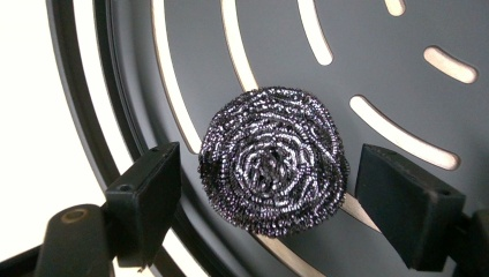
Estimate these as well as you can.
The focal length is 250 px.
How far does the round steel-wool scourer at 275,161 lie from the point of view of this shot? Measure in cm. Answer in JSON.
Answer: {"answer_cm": 9.1}
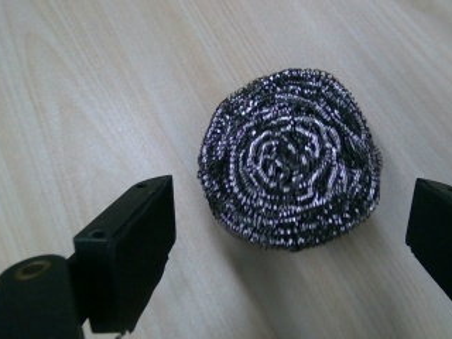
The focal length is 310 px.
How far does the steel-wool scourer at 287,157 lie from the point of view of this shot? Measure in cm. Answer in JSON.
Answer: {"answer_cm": 9.1}
